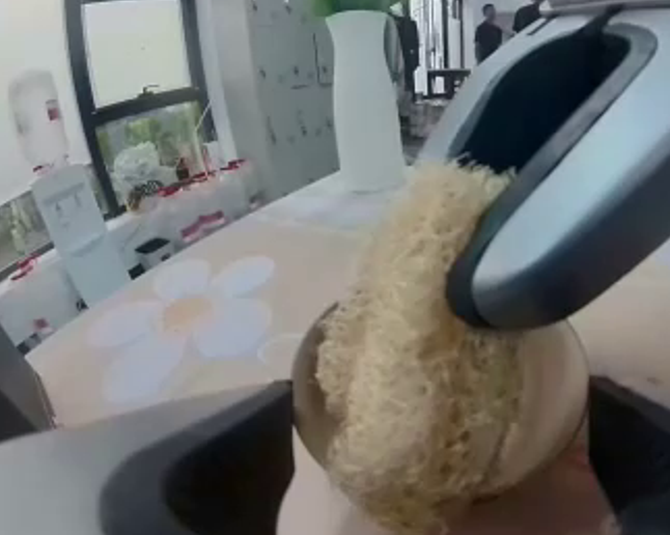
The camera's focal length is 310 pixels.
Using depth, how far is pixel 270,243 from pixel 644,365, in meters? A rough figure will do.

Approximately 0.34 metres.

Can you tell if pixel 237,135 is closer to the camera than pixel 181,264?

No.

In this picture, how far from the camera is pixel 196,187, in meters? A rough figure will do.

Approximately 2.19 metres.

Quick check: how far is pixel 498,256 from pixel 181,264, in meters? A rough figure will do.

Approximately 0.35 metres.

